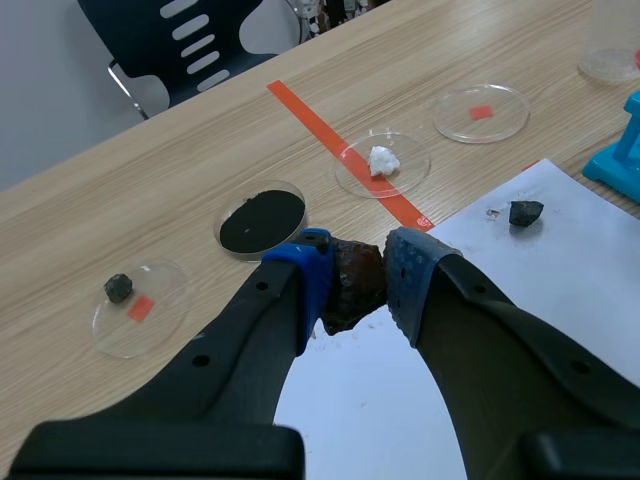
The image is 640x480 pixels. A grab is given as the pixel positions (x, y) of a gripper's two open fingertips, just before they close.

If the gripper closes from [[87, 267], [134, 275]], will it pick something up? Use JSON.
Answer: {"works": false, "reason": "finger_hits_object"}

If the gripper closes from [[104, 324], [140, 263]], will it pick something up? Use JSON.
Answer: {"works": true}

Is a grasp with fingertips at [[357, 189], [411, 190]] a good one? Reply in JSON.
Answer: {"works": false, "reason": "misses"}

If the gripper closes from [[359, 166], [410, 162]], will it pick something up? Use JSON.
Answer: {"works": true}

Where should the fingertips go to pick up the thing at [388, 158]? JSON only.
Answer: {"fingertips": [[359, 167], [409, 160]]}

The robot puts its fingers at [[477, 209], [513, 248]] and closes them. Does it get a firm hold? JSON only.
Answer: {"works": false, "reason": "misses"}

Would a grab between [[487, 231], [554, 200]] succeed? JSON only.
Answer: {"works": true}

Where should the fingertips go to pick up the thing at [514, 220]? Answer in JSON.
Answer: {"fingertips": [[522, 199], [526, 239]]}

